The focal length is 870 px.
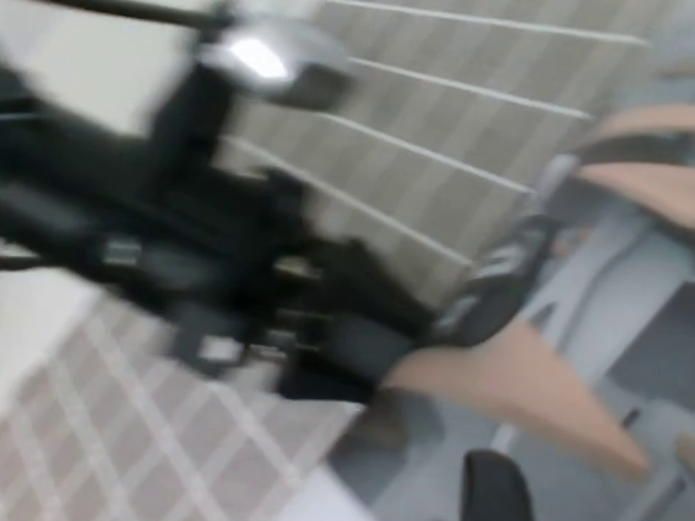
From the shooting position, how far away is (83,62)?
35.80 inches

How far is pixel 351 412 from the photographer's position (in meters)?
0.337

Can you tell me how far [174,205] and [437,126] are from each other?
17.3 cm

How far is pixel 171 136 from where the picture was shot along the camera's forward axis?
26.9 centimetres

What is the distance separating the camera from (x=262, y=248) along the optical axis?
27.4 centimetres

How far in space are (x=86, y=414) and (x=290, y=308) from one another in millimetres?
252

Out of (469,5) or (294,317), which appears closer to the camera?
(294,317)

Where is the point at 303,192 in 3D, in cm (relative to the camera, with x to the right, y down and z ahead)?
(-1.5, -2.3, 29.3)

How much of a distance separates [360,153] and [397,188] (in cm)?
4.5

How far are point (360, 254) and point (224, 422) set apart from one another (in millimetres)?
139

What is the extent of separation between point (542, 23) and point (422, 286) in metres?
0.133

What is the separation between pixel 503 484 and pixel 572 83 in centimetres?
28.2

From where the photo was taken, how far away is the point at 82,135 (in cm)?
27.4

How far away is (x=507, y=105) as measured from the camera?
0.377 m

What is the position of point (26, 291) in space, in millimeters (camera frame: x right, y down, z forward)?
(-242, 23, 657)

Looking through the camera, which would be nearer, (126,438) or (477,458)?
(477,458)

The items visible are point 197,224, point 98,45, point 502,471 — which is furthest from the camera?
point 98,45

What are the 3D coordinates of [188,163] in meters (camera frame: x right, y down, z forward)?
(-0.050, -0.030, 0.273)

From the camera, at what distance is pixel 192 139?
27.2 cm

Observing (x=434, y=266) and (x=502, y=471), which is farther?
(x=434, y=266)

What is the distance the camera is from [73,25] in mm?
1013

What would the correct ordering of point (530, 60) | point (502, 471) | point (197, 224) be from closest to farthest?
point (502, 471) < point (197, 224) < point (530, 60)

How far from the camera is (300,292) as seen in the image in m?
0.282
